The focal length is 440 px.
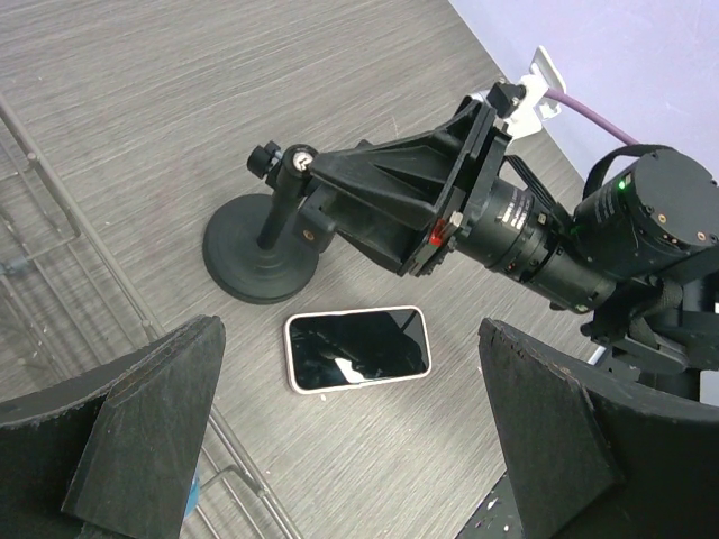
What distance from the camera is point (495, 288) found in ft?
1.76

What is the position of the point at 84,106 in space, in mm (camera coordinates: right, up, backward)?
(-261, 157, -413)

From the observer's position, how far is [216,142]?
45.3 cm

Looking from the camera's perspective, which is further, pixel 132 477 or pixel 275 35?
pixel 275 35

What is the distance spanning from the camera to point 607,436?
0.244 ft

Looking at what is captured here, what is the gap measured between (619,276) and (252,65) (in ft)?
1.42

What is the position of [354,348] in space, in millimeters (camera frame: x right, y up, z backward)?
(-6, -76, -436)

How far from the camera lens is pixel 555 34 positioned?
0.63 m

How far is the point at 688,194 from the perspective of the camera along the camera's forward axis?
22.2 cm

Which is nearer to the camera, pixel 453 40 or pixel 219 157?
pixel 219 157

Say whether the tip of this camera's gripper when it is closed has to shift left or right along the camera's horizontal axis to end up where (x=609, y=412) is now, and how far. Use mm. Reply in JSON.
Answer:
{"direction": "right", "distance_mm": 45}

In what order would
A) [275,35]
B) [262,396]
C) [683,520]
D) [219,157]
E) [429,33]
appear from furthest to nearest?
[429,33]
[275,35]
[219,157]
[262,396]
[683,520]

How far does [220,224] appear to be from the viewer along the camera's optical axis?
414 millimetres

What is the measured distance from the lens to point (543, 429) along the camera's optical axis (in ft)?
0.33

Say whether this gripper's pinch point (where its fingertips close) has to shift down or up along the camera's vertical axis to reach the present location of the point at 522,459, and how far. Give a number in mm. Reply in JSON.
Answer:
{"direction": "down", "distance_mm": 30}

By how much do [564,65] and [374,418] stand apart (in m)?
0.57

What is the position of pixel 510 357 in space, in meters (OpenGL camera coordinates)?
(0.041, -0.023, -0.119)

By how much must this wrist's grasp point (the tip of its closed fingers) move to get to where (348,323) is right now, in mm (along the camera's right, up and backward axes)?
(-8, -34, -292)

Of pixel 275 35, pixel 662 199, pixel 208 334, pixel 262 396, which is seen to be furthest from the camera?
pixel 275 35

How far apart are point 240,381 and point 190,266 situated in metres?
0.12

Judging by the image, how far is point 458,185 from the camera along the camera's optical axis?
27.1cm

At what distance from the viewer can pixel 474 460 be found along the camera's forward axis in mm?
459

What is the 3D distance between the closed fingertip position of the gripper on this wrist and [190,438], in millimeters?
59

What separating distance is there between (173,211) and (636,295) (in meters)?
0.39

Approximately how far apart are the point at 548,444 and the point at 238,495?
1.124ft

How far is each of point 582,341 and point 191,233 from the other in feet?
1.60
